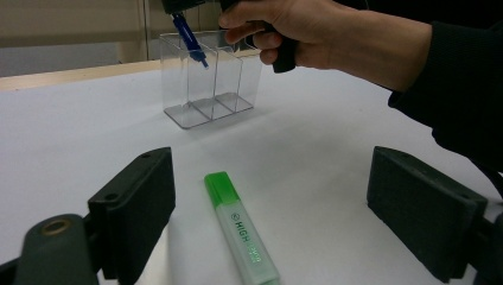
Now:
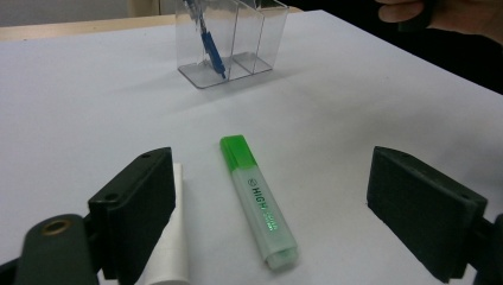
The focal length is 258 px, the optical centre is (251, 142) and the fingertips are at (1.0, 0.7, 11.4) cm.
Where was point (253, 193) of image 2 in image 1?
[236, 227]
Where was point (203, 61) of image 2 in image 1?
[187, 102]
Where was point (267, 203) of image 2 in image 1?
[250, 236]
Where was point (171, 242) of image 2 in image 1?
[157, 280]
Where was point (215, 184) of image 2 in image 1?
[200, 221]
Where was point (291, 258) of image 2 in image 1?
out of view
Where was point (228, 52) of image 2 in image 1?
[210, 93]
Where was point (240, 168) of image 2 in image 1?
[223, 203]
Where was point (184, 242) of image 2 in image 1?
[170, 280]
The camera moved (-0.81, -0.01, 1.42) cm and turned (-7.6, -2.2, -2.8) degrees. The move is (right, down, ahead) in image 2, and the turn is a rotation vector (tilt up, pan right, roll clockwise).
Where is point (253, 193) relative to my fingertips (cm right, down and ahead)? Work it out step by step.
Match in image 1: (236, 227)
Lens distortion: small
Without the rotation = (236, 227) rotated by (7.6, 2.2, 2.8) degrees = (243, 190)
Shift in x = 243 − 253 = -10 px
Pixels from centre = 243 − 251 = -8 px
Depth = (focal length × move right − pixels from centre × move ahead) ÷ shift = (258 × (-0.81) − (-8) × 1.42) ÷ (-10) = (-208.98 − (-11.36)) ÷ (-10) = -197.62 ÷ (-10) = 19.8 cm
Right of the camera = (x − centre x) × depth ÷ focal length = (253 − 251) × 19.8 ÷ 258 = 0.2 cm
Down from the camera = (y − centre y) × depth ÷ focal length = (193 − 142) × 19.8 ÷ 258 = 3.9 cm
From the fingertips = (right, down, depth) − fingertips = (0.2, 3.9, 19.8) − (1.0, 0.7, 11.4) = (-0.8, 3.2, 8.4) cm
Between the fingers? no
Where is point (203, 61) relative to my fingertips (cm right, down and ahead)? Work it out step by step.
Match in image 1: (187, 102)
Lens distortion: small
Without the rotation = (187, 102) rotated by (7.6, 2.2, 2.8) degrees = (199, 64)
Shift in x = 199 − 203 = -4 px, too small to triangulate
Estimated depth ≈ 28.6 cm
Right of the camera = (x − centre x) × depth ÷ focal length = (203 − 251) × 28.6 ÷ 258 = -5.3 cm
Down from the camera = (y − centre y) × depth ÷ focal length = (61 − 142) × 28.6 ÷ 258 = -9.0 cm
From the fingertips = (right, down, depth) − fingertips = (-5.3, -9.0, 28.6) − (1.0, 0.7, 11.4) = (-6.3, -9.7, 17.2) cm
Between the fingers? no
